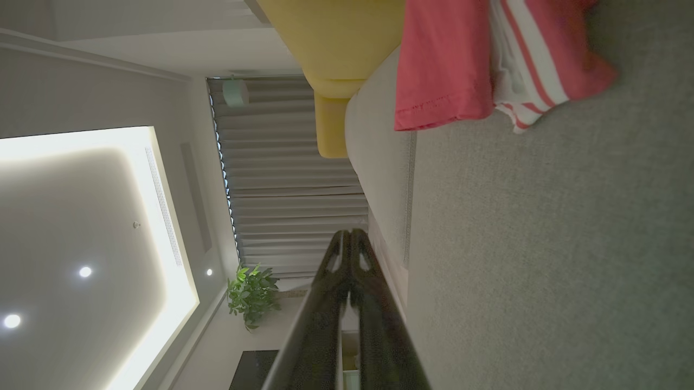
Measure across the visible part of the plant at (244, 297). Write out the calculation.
Real size ≈ 57.9 cm
Edge pixels: (228, 300), (274, 294)
Apparent size = √((274 − 228)² + (300 − 294)²) = 46 px
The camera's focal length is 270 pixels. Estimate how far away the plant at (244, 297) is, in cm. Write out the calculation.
Distance = focal length × real size / apparent size = 270 × 57.9 / 46 = 339.8 cm
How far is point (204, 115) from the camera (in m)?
3.387
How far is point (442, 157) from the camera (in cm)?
27.0
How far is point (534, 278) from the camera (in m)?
0.151
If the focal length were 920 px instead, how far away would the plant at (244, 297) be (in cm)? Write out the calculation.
Distance = focal length × real size / apparent size = 920 × 57.9 / 46 = 1158.0 cm
